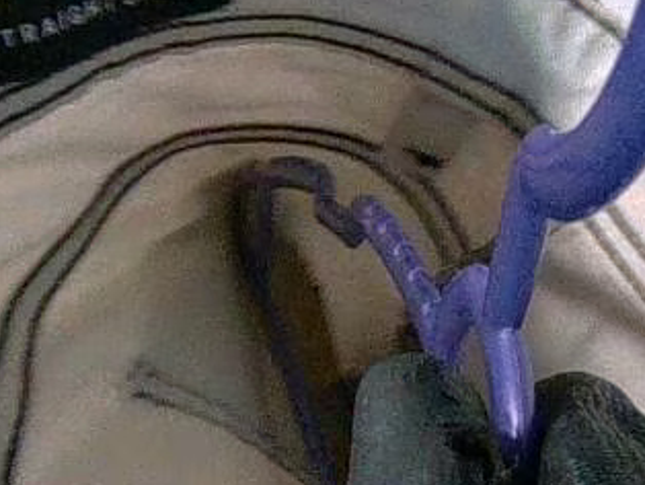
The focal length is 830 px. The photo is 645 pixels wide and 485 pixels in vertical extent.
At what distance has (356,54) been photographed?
164 mm

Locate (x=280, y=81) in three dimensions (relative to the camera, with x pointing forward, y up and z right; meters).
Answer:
(0.169, 0.031, -0.008)

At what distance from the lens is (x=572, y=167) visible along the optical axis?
71mm

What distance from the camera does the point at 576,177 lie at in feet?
0.234

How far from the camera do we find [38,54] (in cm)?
14.0

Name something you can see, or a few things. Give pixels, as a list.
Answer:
- purple plastic hanger [631, 87]

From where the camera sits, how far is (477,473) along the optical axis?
0.068 m

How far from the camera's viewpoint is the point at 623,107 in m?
0.065

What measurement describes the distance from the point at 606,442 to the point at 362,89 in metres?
0.114

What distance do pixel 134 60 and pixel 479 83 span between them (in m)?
0.064

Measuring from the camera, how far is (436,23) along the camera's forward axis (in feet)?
0.516

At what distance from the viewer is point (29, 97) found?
0.145 metres

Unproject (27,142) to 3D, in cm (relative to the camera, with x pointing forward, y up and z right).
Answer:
(15.1, 1.6, -5.0)
